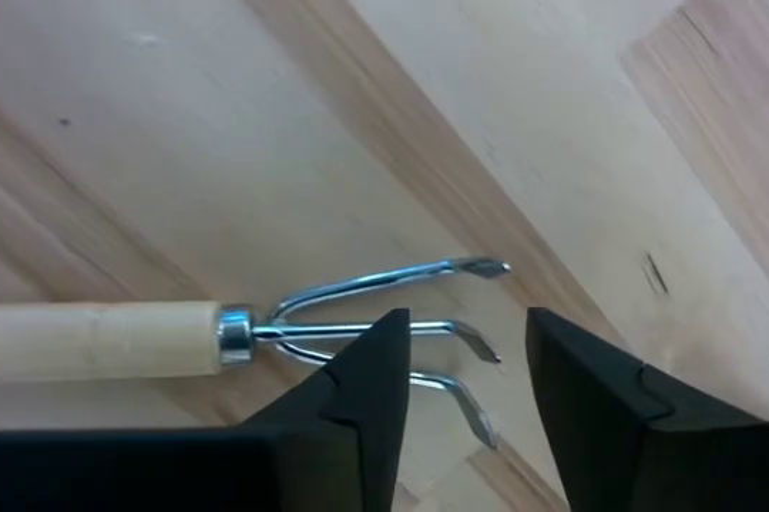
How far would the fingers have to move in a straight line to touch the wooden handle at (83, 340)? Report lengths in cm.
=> 8.9
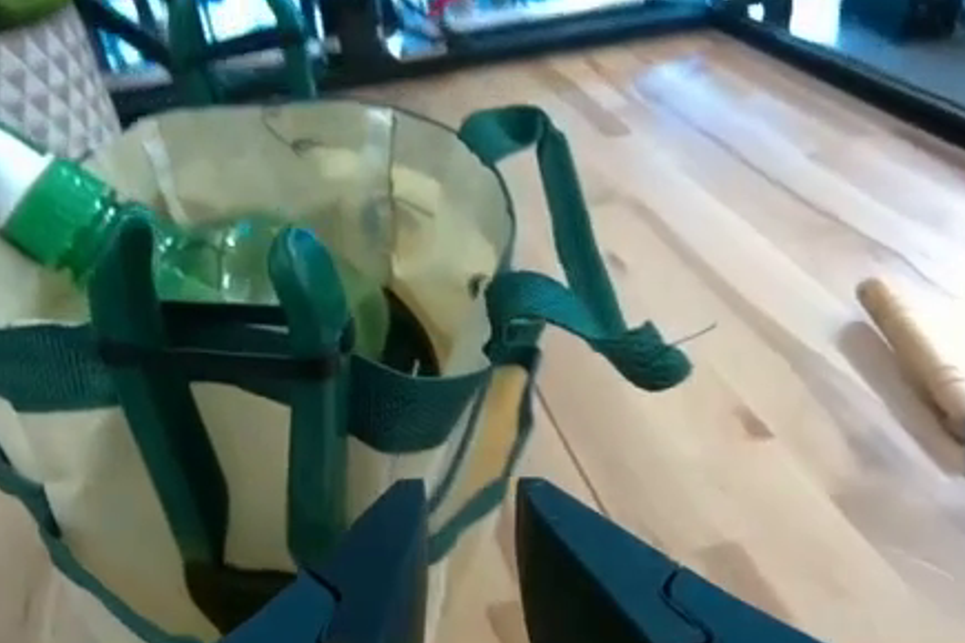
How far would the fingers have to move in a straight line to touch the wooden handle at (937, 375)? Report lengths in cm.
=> 29.9
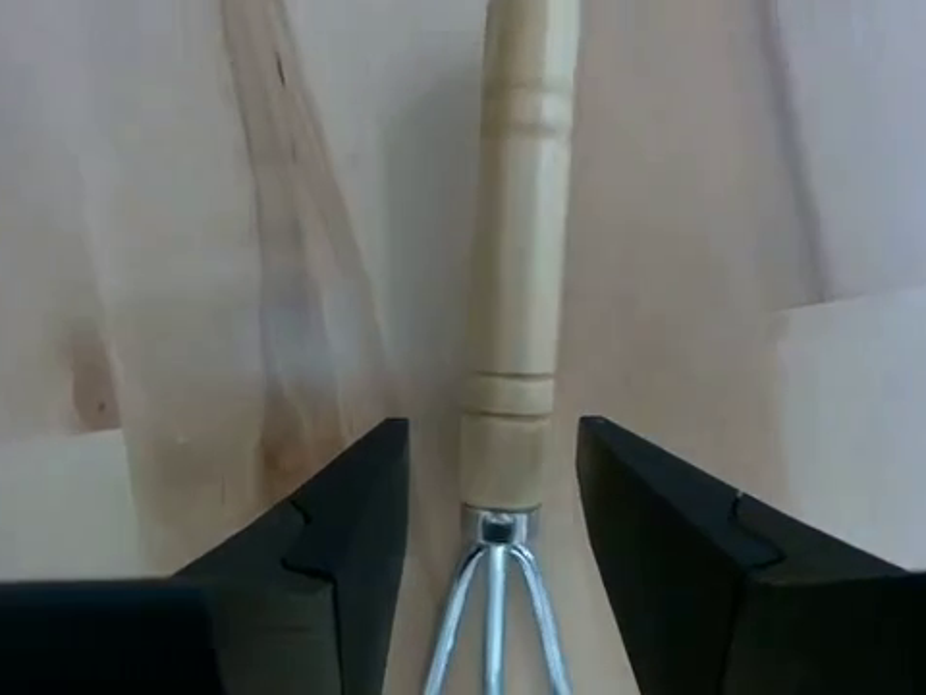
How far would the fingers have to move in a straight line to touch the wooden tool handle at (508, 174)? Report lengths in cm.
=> 4.8
